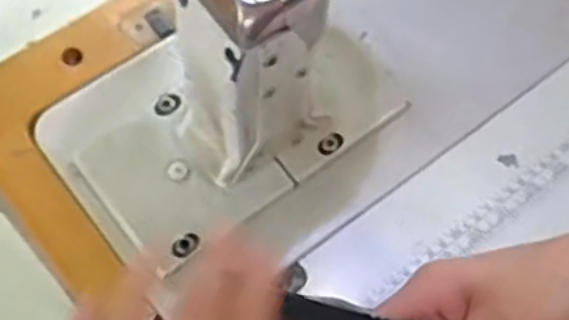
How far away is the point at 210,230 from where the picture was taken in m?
0.508

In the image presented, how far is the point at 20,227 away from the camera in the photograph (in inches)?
20.91

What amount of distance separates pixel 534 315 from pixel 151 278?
0.802 ft

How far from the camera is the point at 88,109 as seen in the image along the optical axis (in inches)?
21.45

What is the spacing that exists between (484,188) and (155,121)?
0.725 ft

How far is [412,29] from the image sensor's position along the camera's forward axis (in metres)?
0.578

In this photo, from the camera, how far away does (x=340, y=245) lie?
51.2 centimetres

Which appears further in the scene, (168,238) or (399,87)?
(399,87)

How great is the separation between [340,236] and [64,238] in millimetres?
173

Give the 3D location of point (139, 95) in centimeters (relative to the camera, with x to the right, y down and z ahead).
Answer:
(-9.5, -4.3, 54.4)

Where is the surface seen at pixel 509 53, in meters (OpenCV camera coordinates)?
(0.163, -0.078, 0.574)

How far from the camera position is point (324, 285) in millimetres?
502

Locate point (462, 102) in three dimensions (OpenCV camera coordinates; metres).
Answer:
(0.125, -0.040, 0.560)

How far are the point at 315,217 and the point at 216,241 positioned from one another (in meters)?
0.065

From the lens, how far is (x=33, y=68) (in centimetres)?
56.5

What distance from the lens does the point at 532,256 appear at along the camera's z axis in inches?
14.72

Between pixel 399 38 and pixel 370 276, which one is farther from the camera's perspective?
pixel 399 38

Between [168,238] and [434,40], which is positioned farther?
[434,40]

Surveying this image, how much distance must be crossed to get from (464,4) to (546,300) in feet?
0.961

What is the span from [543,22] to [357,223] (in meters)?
0.217

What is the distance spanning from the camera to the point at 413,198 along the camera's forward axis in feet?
1.703
